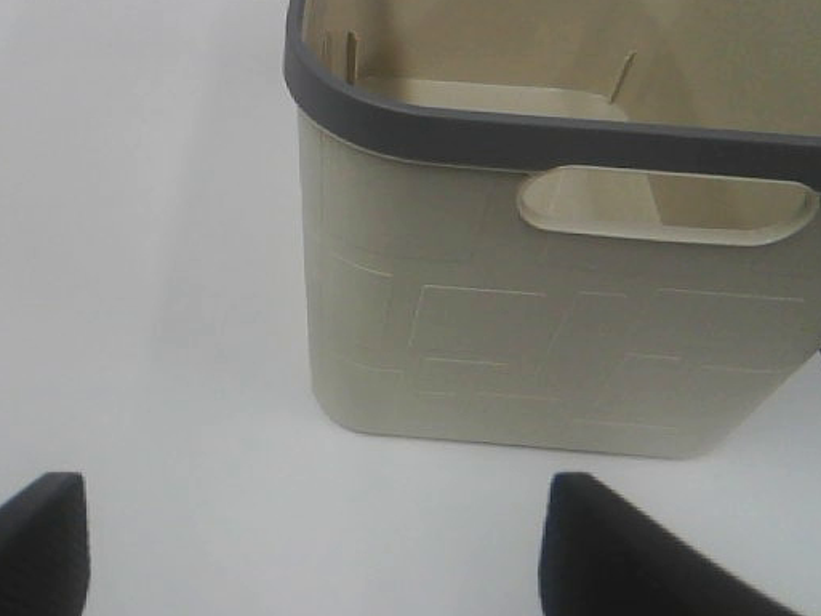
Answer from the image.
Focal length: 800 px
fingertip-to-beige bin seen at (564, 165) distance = 16.8 centimeters
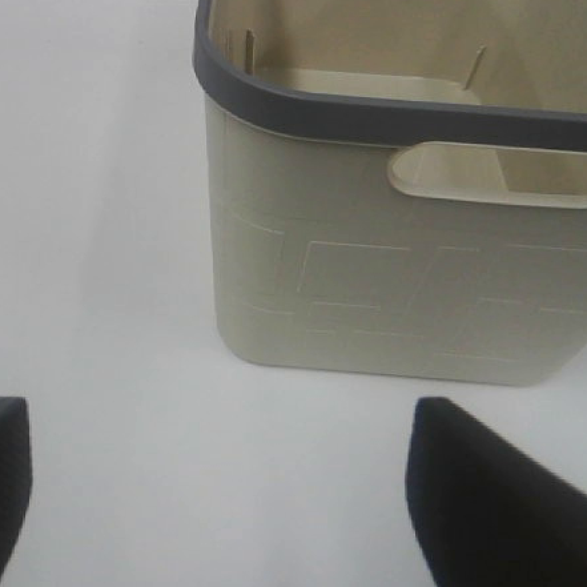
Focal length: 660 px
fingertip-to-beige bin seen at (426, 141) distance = 16.8 centimeters
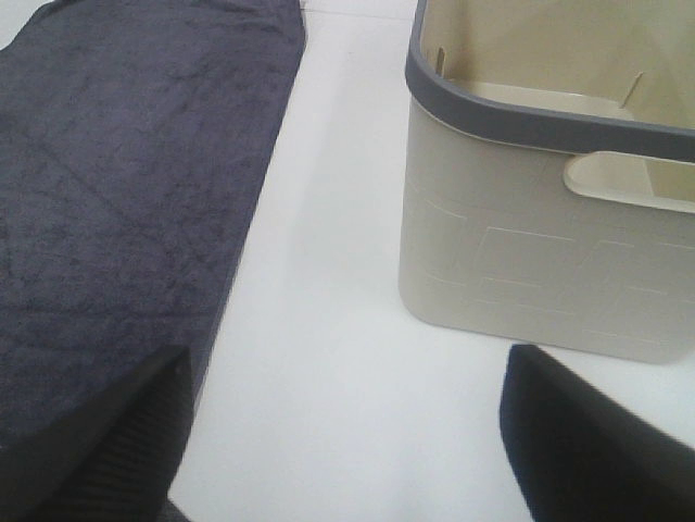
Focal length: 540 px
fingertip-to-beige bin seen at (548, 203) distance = 18.7 centimeters
